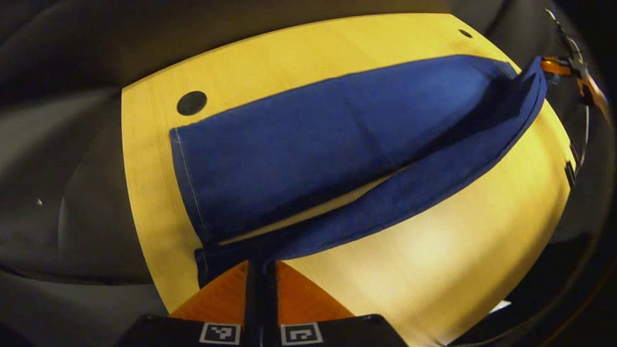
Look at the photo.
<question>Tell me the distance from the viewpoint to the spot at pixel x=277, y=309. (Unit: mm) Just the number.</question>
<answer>84</answer>
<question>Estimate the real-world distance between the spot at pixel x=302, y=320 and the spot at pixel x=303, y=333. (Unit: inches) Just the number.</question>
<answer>0.4</answer>
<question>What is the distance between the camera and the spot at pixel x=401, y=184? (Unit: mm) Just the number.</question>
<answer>256</answer>
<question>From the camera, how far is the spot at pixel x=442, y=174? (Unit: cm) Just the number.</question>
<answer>26.0</answer>
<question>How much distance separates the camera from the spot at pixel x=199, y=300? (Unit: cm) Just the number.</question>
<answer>8.3</answer>
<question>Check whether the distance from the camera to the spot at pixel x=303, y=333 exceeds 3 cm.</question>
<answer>Yep.</answer>
